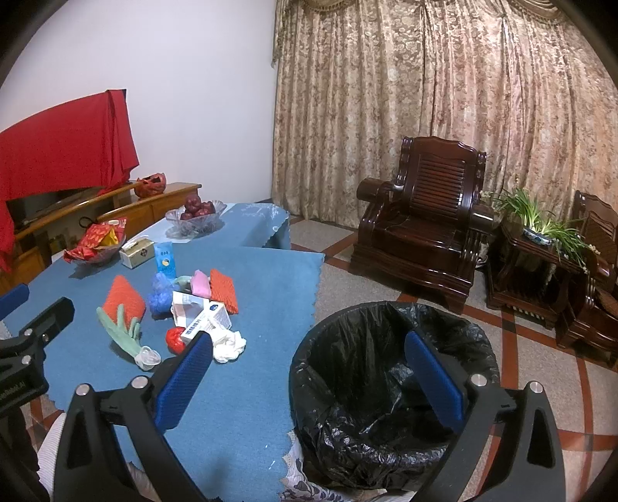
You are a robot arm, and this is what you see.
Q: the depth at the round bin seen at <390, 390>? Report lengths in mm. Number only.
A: 418
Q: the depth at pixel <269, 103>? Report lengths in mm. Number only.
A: 2287
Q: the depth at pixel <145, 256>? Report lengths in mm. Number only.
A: 658
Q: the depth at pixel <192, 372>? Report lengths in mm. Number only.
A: 84
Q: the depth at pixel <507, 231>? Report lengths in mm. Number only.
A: 1144
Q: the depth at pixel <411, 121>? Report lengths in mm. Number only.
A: 1610
